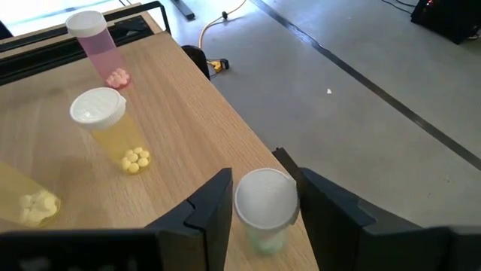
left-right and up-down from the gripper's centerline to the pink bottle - Left 13 centimetres; up 7 centimetres
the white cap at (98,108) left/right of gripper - Left
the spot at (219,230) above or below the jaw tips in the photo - Below
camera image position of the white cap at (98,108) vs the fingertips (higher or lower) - Higher
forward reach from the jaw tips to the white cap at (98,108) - 3 centimetres
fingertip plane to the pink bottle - 10 centimetres
